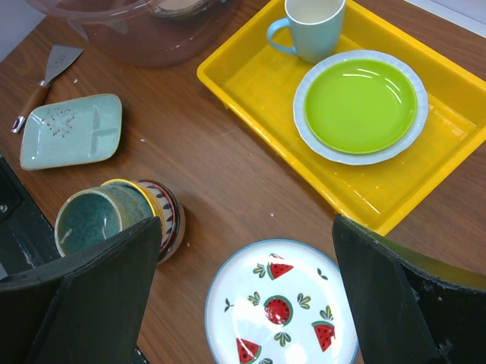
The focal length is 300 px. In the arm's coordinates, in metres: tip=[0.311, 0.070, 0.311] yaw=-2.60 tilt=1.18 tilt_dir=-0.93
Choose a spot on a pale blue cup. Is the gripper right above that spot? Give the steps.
Pale blue cup: pixel (313, 20)
Spot straight below the gripper: (294, 258)
Gap right in the image ≈ 0.048 m
Gap up in the image ≈ 0.334 m
Image right, in the arm's axes = (cos(yaw), sin(yaw)) = (cos(-2.60), sin(-2.60)) = (-0.857, -0.516)
Image up, in the arm's axes = (-sin(yaw), cos(yaw)) = (0.516, -0.857)
Move = gap right × image right + gap up × image up = 0.048 × (-0.857, -0.516) + 0.334 × (0.516, -0.857) = (0.131, -0.311) m
Target = tip + move = (0.311, 0.070) + (0.131, -0.311) = (0.442, -0.241) m
Length of the move = √(0.131² + (-0.311)²) = 0.337 m
Lined up (within 0.02 m)? 0.337 ≥ 0.02, so no
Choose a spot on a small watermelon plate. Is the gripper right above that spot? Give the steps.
Small watermelon plate: pixel (277, 306)
Spot straight below the gripper: (294, 258)
Gap right in the image ≈ -0.026 m
Gap up in the image ≈ -0.065 m
Image right, in the arm's axes = (cos(yaw), sin(yaw)) = (cos(-2.60), sin(-2.60)) = (-0.857, -0.516)
Image up, in the arm's axes = (-sin(yaw), cos(yaw)) = (0.516, -0.857)
Move = gap right × image right + gap up × image up = -0.026 × (-0.857, -0.516) + (-0.065) × (0.516, -0.857) = (-0.011, 0.069) m
Target = tip + move = (0.311, 0.070) + (-0.011, 0.069) = (0.300, 0.139) m
Length of the move = √((-0.011)² + 0.069²) = 0.070 m
Lined up (within 0.02 m)? 0.070 ≥ 0.02, so no
